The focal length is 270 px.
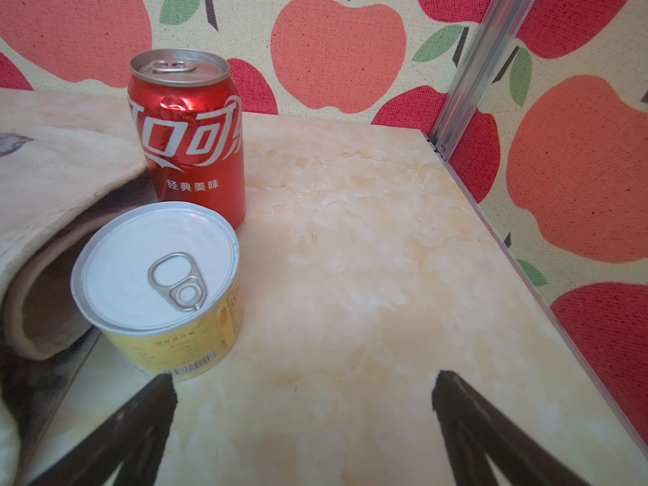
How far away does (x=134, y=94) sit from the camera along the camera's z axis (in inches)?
5.61

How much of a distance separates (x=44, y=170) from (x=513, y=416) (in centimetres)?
33.7

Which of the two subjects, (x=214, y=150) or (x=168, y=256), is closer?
(x=168, y=256)

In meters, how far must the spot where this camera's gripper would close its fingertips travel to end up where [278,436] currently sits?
0.076

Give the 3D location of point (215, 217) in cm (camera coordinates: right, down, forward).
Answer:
(-6.4, -1.4, 15.5)

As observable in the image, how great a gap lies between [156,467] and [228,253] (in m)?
0.086

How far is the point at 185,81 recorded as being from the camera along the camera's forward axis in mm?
143

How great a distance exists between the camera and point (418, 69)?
0.419 m

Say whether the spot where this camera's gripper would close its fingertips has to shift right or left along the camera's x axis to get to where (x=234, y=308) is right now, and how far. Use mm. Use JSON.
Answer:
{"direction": "left", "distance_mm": 44}

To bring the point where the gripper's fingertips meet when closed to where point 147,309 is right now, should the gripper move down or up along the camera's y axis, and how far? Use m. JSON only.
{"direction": "up", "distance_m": 0.020}

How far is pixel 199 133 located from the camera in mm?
155

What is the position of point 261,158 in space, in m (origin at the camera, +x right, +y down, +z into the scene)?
(-0.075, -0.094, 0.314)

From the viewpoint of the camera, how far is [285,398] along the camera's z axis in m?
0.162

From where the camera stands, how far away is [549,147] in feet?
1.132

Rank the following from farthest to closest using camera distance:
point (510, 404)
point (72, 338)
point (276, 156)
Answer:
point (276, 156) → point (510, 404) → point (72, 338)

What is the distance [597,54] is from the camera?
29.8 cm

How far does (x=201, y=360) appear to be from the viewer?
5.77 inches

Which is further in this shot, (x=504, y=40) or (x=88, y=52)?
(x=504, y=40)

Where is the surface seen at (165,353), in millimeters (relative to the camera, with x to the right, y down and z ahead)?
(-77, 49, 127)

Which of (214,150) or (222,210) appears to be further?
(222,210)

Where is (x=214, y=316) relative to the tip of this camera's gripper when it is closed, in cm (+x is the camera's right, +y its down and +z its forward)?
(-4.7, -1.4, 3.5)

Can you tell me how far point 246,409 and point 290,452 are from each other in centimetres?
3.1

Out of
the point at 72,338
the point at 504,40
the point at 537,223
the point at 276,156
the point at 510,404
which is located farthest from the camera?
the point at 504,40

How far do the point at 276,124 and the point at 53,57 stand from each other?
12.32 inches

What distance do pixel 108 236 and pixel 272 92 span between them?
1.161 ft

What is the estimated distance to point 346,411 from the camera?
0.542ft

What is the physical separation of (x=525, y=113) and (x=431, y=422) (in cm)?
38.5
